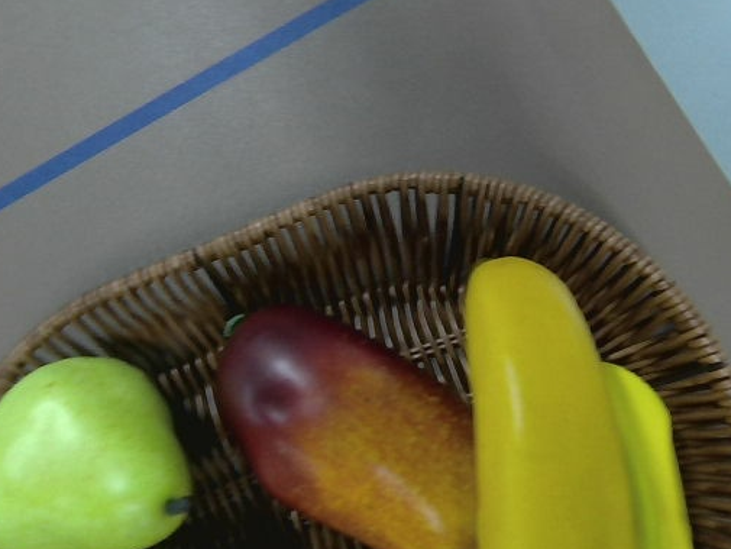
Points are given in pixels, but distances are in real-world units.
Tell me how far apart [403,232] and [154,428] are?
0.117m

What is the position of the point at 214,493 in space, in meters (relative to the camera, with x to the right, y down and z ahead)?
(-0.063, 0.091, 0.281)

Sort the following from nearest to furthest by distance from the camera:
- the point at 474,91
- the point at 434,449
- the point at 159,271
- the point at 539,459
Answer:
the point at 539,459, the point at 434,449, the point at 159,271, the point at 474,91

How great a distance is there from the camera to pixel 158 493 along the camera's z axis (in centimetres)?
22.0

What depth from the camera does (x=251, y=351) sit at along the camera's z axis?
23.6cm

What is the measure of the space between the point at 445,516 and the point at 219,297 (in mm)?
122

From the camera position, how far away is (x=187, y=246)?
11.97 inches

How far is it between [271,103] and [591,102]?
0.141 m

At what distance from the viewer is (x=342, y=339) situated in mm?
236

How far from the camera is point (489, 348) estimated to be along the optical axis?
19.1cm

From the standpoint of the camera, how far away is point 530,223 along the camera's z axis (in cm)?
24.9

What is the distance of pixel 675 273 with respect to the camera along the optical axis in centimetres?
26.9

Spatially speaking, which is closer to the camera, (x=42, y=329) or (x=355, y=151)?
(x=42, y=329)

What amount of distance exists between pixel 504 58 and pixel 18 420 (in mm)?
239

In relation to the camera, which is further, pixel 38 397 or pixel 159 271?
pixel 159 271

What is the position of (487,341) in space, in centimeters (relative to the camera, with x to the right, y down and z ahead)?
(3.5, 1.9, 19.2)

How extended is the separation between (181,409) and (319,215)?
0.350 feet

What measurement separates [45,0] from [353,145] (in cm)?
17.6

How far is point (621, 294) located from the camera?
245 millimetres

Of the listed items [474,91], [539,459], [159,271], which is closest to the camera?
[539,459]

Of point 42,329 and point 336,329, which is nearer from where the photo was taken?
point 336,329

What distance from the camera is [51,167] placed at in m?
0.319

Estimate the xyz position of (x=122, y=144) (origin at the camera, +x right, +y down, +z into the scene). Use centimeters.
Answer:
(-11.5, -6.1, 31.5)
